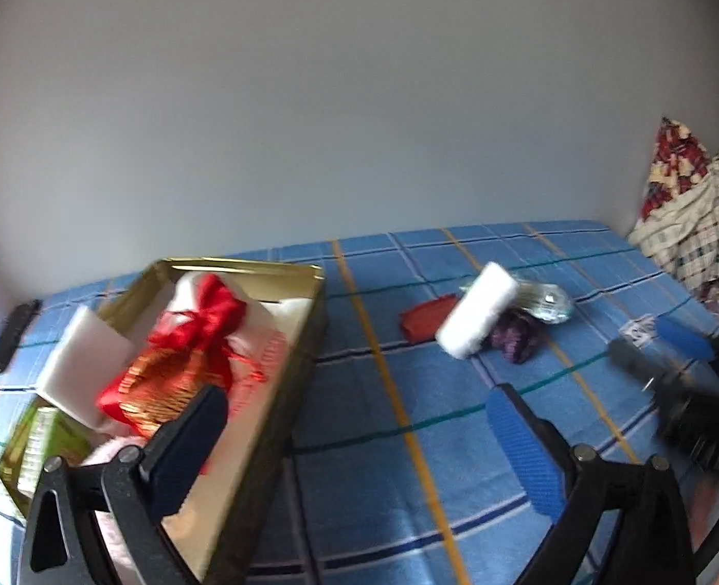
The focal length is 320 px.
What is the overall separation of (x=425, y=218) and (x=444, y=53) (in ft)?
0.756

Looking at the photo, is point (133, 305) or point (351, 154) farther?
point (351, 154)

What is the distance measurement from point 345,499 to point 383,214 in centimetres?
33.9

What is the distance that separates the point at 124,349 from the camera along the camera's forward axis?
0.658 ft

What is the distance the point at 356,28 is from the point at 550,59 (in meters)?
0.300

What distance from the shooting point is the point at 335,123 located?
32.5cm

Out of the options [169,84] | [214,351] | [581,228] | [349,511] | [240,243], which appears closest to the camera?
[349,511]

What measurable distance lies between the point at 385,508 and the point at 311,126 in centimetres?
36.3

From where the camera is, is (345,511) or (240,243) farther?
(240,243)

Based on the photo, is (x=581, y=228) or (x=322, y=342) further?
(x=581, y=228)

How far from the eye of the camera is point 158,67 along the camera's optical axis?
8.85 inches

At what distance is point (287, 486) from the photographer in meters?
0.160

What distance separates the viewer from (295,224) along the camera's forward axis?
1.266 feet

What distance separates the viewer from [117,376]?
0.185 metres

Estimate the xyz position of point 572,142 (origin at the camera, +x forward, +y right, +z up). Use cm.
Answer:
(40.2, 36.3, 25.7)

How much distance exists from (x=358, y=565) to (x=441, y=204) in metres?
0.417

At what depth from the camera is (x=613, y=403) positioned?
18.9 cm

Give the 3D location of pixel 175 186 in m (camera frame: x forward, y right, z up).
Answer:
(0.314, -0.219, 0.127)

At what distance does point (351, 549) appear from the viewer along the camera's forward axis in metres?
0.129

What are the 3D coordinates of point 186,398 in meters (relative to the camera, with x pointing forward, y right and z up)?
(0.152, -0.098, -0.060)

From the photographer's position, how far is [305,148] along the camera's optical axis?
33.4cm

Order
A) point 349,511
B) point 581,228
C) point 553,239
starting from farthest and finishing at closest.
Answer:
point 581,228 → point 553,239 → point 349,511
